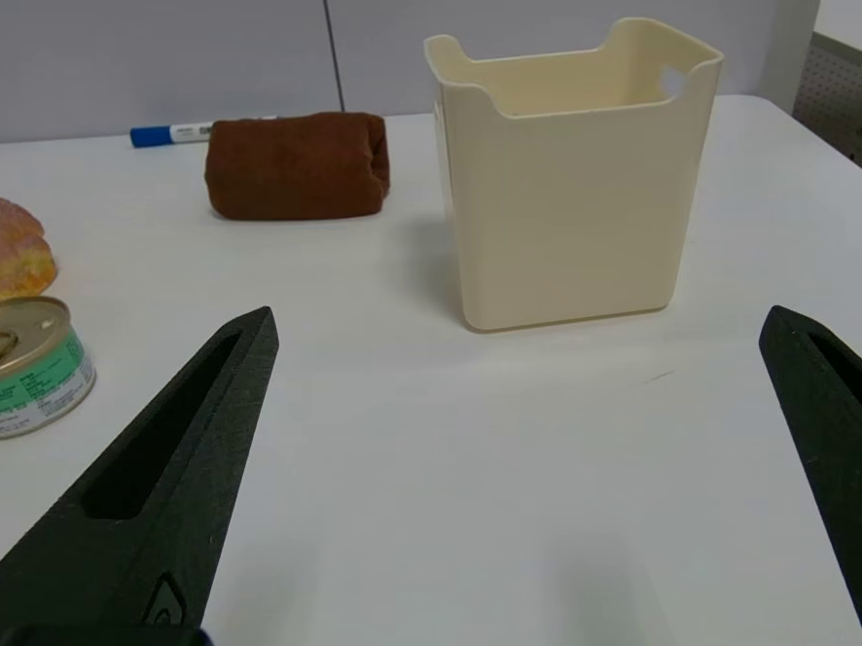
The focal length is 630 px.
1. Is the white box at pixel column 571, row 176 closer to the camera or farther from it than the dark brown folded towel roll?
closer
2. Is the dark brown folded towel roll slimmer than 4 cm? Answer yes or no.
no
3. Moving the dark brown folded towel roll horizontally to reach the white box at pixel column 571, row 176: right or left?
right
